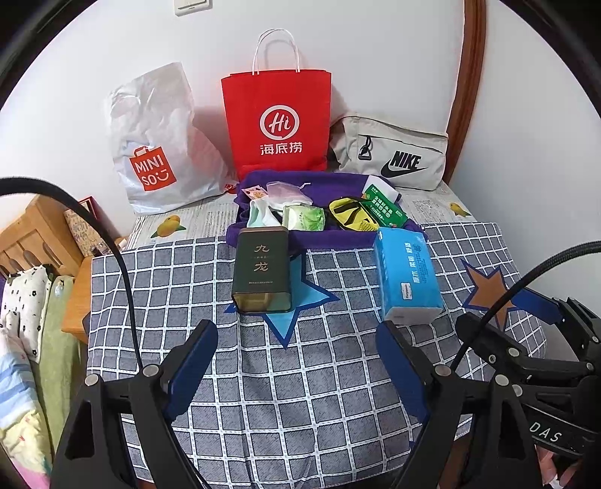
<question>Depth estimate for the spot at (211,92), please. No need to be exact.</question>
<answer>About 441 mm.</answer>
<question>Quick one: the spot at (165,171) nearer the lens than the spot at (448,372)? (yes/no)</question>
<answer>No.</answer>
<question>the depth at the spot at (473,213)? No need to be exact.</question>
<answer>About 630 mm.</answer>
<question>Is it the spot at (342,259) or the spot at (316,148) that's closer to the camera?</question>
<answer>The spot at (342,259).</answer>
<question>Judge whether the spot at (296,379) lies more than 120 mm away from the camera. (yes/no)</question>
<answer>Yes.</answer>
